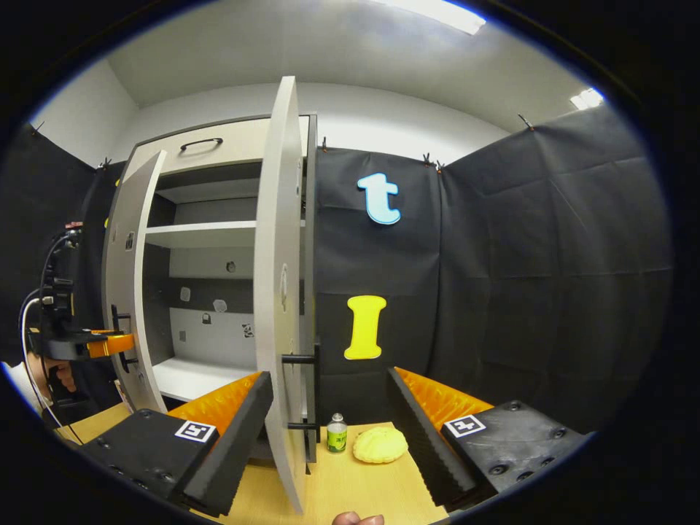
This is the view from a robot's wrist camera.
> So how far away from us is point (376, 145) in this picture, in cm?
59.5cm
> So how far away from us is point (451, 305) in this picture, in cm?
45.1cm
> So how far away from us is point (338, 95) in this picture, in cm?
61.3cm
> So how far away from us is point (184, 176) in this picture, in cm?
19.6cm
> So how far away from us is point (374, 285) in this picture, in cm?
46.3cm
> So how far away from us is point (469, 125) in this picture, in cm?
78.8cm
